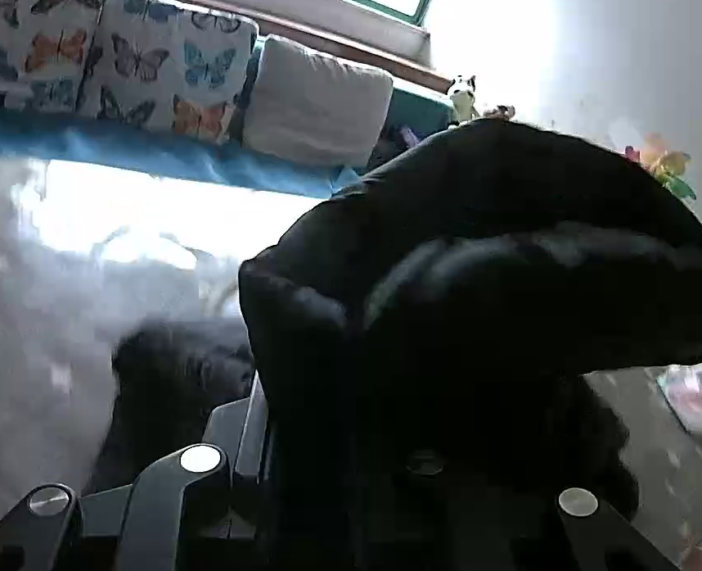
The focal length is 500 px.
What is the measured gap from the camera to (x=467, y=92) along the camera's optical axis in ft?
7.418

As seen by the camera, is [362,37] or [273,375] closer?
[273,375]

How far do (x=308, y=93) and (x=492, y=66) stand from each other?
1.034 metres

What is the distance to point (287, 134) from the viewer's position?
1944 millimetres

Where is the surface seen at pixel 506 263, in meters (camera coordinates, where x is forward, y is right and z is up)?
(0.094, 0.030, 0.004)

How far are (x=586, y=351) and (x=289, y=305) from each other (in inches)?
2.37

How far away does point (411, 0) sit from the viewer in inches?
108.73

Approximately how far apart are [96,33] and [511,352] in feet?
6.525

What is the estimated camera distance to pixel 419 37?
269.8cm

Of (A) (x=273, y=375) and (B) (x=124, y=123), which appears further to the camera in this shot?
(B) (x=124, y=123)

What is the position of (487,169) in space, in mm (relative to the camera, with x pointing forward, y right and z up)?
(106, 30, 25)

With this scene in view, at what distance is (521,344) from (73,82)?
197.0 centimetres

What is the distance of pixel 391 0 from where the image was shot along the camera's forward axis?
2.716m

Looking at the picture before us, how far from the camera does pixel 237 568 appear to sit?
0.068 metres

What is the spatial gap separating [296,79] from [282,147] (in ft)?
0.917

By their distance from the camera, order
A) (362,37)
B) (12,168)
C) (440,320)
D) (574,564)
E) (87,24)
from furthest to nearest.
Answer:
(362,37) > (87,24) > (12,168) > (440,320) > (574,564)

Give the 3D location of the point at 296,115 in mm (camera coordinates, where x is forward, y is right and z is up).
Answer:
(1928, -212, 670)

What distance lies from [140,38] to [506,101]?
5.435 ft

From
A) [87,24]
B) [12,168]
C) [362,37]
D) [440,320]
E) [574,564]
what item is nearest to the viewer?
[574,564]

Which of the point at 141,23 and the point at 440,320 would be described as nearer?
the point at 440,320

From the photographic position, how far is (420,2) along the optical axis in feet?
9.131

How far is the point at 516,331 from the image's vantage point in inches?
3.66

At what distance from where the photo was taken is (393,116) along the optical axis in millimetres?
2148
